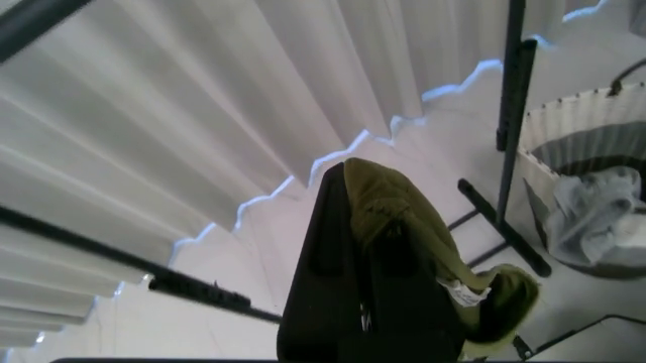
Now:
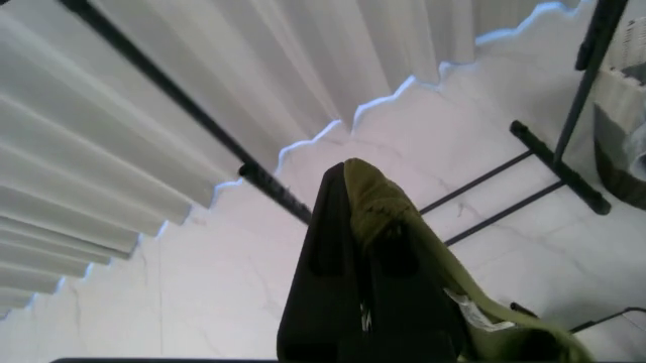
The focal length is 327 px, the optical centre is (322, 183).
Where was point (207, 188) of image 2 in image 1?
[165, 246]
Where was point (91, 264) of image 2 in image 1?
[41, 333]
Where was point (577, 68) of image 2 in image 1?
[498, 148]
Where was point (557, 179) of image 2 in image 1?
[502, 240]
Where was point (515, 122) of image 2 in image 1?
[461, 180]
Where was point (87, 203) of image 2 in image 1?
[32, 273]
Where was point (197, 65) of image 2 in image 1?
[140, 136]
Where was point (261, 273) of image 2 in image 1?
[217, 340]
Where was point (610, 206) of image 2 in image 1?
[550, 268]
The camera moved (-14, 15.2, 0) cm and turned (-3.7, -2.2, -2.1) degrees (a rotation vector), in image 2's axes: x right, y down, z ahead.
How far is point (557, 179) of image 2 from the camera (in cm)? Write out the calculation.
Match in image 1: (502, 240)
Lens distortion: small
With the camera's turn undone = (502, 240) rotated by (3.7, 2.2, 2.1) degrees = (515, 226)
Shift in y = 226 - 179 = 47 px
Pixels from centre = 226 - 183 = 43 px
Depth = (focal length · move down - pixels from centre · move ahead) / shift = (327 · 15.2 - 43 · 0) / 47 = (4970.4 - 0) / 47 = 4970.4 / 47 = 105.8 cm
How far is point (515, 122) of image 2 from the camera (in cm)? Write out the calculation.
Match in image 1: (461, 180)
Lens distortion: small
With the camera's turn undone = (461, 180) rotated by (3.7, 2.2, 2.1) degrees = (477, 164)
Shift in y = 164 - 122 = 42 px
Pixels from centre = 164 - 183 = -19 px
Depth = (focal length · move down - pixels from centre · move ahead) / shift = (327 · 15.2 - (-19) · 0) / 42 = (4970.4 - 0) / 42 = 4970.4 / 42 = 118.3 cm
